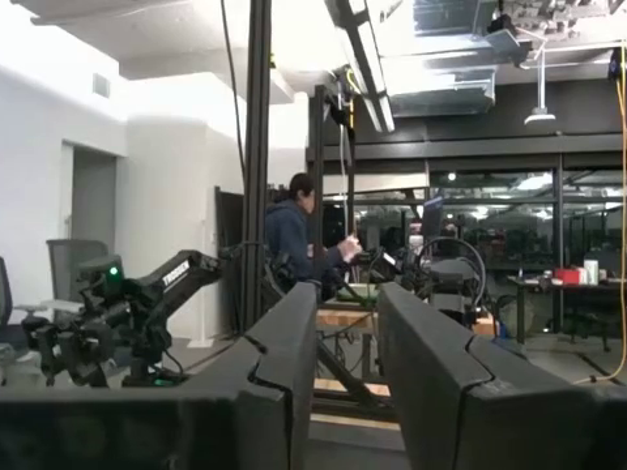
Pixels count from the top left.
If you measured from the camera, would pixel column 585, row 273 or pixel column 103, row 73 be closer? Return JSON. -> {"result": "pixel column 585, row 273"}
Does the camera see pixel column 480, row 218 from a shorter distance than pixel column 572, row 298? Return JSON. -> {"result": false}
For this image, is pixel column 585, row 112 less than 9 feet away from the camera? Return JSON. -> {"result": false}
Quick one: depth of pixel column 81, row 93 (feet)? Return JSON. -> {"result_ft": 13.0}
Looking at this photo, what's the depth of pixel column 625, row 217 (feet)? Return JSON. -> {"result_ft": 13.5}
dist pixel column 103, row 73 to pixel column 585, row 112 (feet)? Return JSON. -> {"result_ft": 15.9}
